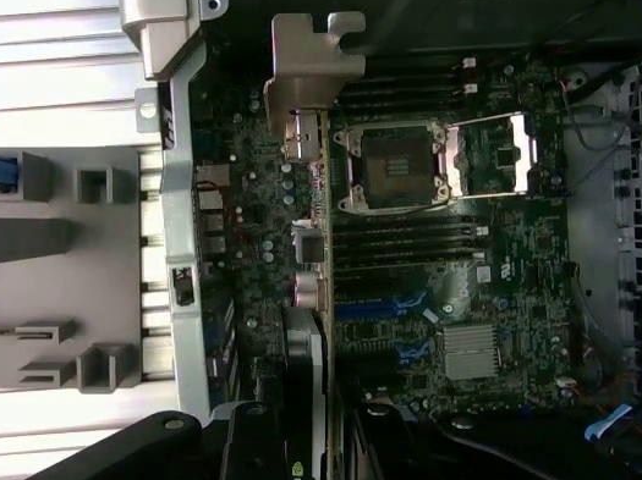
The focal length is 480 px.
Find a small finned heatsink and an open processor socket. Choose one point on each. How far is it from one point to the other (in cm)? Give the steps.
Small finned heatsink: pixel (470, 351), depth ≈ 40.1 cm
Open processor socket: pixel (396, 167), depth ≈ 39.6 cm
Difference across the image ≈ 16.5 cm
Depth difference = 40.1 − 39.6 = 0.5 cm
Straight-line distance = √(difference across the image² + depth difference²) = √(16.5² + 0.5²) = 16.5 cm
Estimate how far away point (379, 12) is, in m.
0.301
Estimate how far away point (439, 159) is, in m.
0.393
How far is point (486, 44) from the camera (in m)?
0.380
